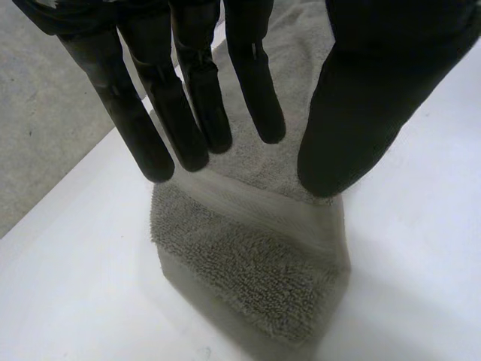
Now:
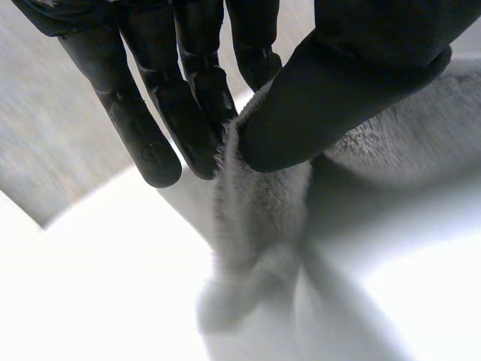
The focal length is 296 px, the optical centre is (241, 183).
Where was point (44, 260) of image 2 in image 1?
out of view
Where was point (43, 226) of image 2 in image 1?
out of view
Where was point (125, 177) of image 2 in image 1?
[18, 232]
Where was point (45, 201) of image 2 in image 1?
out of view
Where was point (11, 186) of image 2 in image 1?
out of view
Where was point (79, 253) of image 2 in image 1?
out of view
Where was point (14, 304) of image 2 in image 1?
out of view
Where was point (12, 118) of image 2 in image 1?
out of view
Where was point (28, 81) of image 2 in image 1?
out of view
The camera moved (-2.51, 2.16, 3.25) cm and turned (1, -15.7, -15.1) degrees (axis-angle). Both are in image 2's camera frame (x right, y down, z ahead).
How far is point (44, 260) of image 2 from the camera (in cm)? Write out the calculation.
In image 1: out of view, so can't triangulate
Depth: about 44.7 cm
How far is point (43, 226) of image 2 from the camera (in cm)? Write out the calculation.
In image 1: out of view, so can't triangulate
Depth: about 60.8 cm
